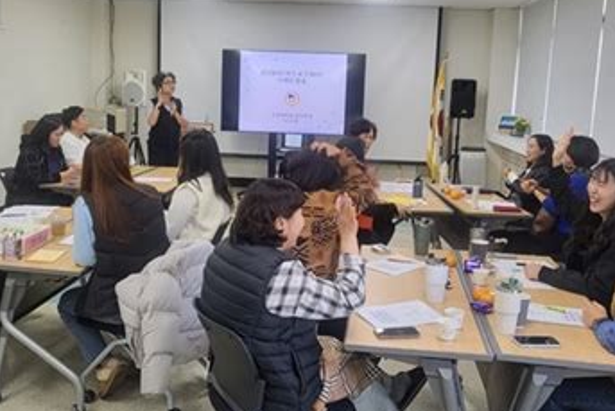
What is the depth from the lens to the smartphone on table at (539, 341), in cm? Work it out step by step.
Opposite edges: (513, 340), (558, 341)
Real size across the line of sight ≈ 14.7 cm
Apparent size = √((558 - 513)² + (341 - 340)²) = 45 px
Focal length ≈ 600 px
Depth = focal length × real size / apparent size = 600 × 14.7 / 45 = 196.0 cm
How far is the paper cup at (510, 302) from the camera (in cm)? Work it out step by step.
Opposite edges: (494, 298), (530, 300)
Real size across the line of sight ≈ 12.1 cm
Apparent size = √((530 - 494)² + (300 - 298)²) = 36 px
Depth = focal length × real size / apparent size = 600 × 12.1 / 36 = 201.7 cm
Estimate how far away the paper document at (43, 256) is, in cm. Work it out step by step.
Opposite edges: (24, 258), (67, 250)
Real size across the line of sight ≈ 20.5 cm
Apparent size = √((67 - 24)² + (258 - 250)²) = 44 px
Depth = focal length × real size / apparent size = 600 × 20.5 / 44 = 279.5 cm
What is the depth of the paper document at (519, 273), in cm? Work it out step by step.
Opposite edges: (492, 261), (546, 263)
Real size across the line of sight ≈ 24.9 cm
Apparent size = √((546 - 492)² + (263 - 261)²) = 54 px
Depth = focal length × real size / apparent size = 600 × 24.9 / 54 = 276.7 cm
